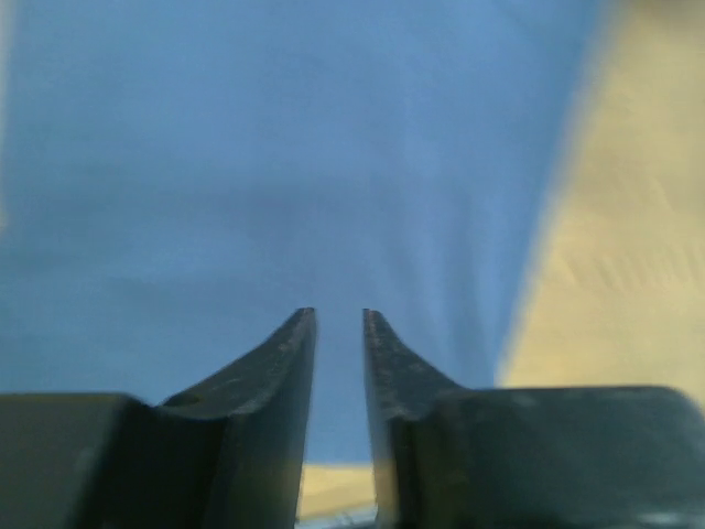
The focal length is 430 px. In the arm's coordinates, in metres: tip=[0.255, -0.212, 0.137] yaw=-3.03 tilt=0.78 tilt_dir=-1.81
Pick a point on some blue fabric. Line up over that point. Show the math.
Blue fabric: at (224, 165)
Going straight down, the gripper lands at: (280, 264)
Gap right in the picture ≈ -0.032 m
Gap up in the picture ≈ 0.059 m
Picture right, in the arm's axes = (cos(yaw), sin(yaw)) = (cos(-3.03), sin(-3.03)) = (-0.994, -0.111)
Picture up, in the arm's axes = (-sin(yaw), cos(yaw)) = (0.111, -0.994)
Move = gap right × picture right + gap up × picture up = -0.032 × (-0.994, -0.111) + 0.059 × (0.111, -0.994) = (0.038, -0.055) m
Goal = tip + move = (0.255, -0.212) + (0.038, -0.055) = (0.293, -0.267) m
Length of the move = √(0.038² + (-0.055)²) = 0.067 m
Already lined up (within 0.02 m)? 0.067 ≥ 0.02, so no
